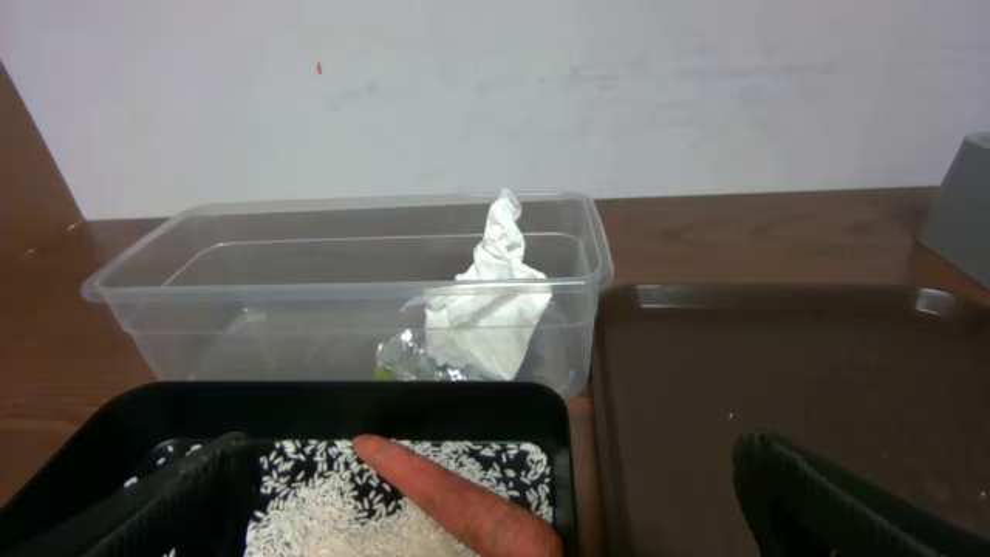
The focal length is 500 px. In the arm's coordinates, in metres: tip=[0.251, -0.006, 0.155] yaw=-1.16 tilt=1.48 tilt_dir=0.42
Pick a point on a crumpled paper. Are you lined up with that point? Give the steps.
Crumpled paper: at (494, 302)
Spot straight below the gripper: below the picture
Gap right in the picture: about -0.005 m
Gap up in the picture: about 0.176 m
Picture right, in the arm's axes = (cos(yaw), sin(yaw)) = (cos(-1.16), sin(-1.16)) = (0.399, -0.917)
Picture up, in the arm's axes = (-sin(yaw), cos(yaw)) = (0.917, 0.399)
Move = gap right * picture right + gap up * picture up = -0.005 * (0.399, -0.917) + 0.176 * (0.917, 0.399) = (0.159, 0.075) m
New position = tip + move = (0.251, -0.006) + (0.159, 0.075) = (0.410, 0.069) m
Distance to move = sqrt(0.159^2 + 0.075^2) = 0.176 m
Lined up (within 0.02 m)? 0.176 >= 0.02, so no
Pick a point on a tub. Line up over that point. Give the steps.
Tub: at (232, 294)
Spot straight below the gripper: below the picture
Gap right in the picture: about -0.153 m
Gap up in the picture: about 0.174 m
Picture right, in the arm's axes = (cos(yaw), sin(yaw)) = (cos(-1.16), sin(-1.16)) = (0.399, -0.917)
Picture up, in the arm's axes = (-sin(yaw), cos(yaw)) = (0.917, 0.399)
Move = gap right * picture right + gap up * picture up = -0.153 * (0.399, -0.917) + 0.174 * (0.917, 0.399) = (0.099, 0.210) m
New position = tip + move = (0.251, -0.006) + (0.099, 0.210) = (0.350, 0.204) m
Distance to move = sqrt(0.099^2 + 0.210^2) = 0.232 m
Already lined up (within 0.02 m)? 0.232 >= 0.02, so no
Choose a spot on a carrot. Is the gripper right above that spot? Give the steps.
Carrot: at (463, 498)
Spot straight below the gripper: below the picture
Gap right in the picture: about -0.021 m
Gap up in the picture: about 0.091 m
Picture right, in the arm's axes = (cos(yaw), sin(yaw)) = (cos(-1.16), sin(-1.16)) = (0.399, -0.917)
Picture up, in the arm's axes = (-sin(yaw), cos(yaw)) = (0.917, 0.399)
Move = gap right * picture right + gap up * picture up = -0.021 * (0.399, -0.917) + 0.091 * (0.917, 0.399) = (0.075, 0.056) m
New position = tip + move = (0.251, -0.006) + (0.075, 0.056) = (0.326, 0.050) m
Distance to move = sqrt(0.075^2 + 0.056^2) = 0.094 m
Lined up (within 0.02 m)? 0.094 >= 0.02, so no
